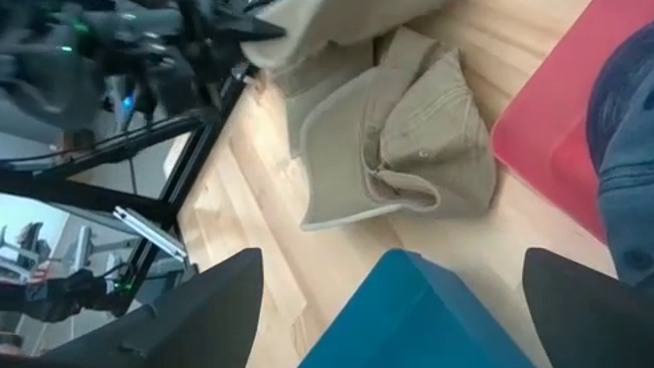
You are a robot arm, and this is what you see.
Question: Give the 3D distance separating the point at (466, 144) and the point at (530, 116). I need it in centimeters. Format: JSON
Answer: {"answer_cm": 6.4}

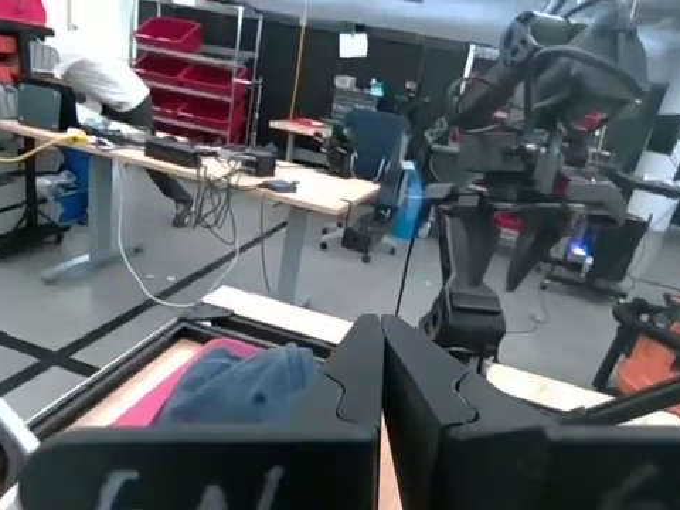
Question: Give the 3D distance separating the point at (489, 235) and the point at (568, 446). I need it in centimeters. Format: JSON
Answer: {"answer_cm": 47.0}

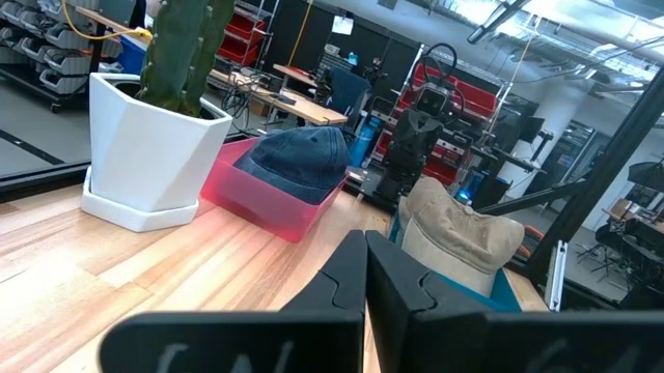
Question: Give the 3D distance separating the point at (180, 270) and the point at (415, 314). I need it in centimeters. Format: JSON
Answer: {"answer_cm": 34.2}

